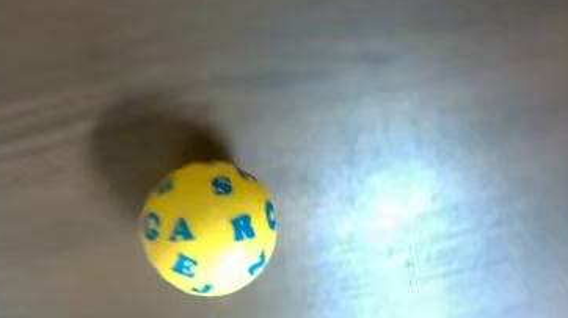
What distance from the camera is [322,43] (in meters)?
0.260

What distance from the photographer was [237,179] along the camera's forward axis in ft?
0.770

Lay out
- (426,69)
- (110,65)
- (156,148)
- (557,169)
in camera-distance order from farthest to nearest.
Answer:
(557,169) > (426,69) > (156,148) > (110,65)

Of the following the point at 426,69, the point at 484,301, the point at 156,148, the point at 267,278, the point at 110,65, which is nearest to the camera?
the point at 110,65

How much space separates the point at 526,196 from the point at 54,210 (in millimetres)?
281

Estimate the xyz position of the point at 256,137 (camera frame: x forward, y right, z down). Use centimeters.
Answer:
(27.1, -1.5, -1.2)

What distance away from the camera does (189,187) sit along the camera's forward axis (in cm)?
22.6

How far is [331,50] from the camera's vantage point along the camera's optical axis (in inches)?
10.37

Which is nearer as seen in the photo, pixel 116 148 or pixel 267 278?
pixel 116 148

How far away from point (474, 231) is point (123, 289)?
0.721 ft

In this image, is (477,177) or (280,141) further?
(477,177)

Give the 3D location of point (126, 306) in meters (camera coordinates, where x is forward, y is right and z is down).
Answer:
(0.294, -0.095, 0.089)

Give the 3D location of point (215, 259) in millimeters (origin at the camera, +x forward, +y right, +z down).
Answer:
(219, -30, 44)

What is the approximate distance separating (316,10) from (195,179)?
10.1 cm

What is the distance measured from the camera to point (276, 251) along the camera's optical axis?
306 mm

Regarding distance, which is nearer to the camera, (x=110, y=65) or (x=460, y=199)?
(x=110, y=65)

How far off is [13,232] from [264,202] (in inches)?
5.48

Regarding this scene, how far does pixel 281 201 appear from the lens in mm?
292

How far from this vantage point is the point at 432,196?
31.8 cm

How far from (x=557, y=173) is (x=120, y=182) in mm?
261

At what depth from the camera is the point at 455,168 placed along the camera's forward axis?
0.314m

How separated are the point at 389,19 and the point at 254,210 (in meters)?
0.118

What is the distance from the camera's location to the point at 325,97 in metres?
0.273
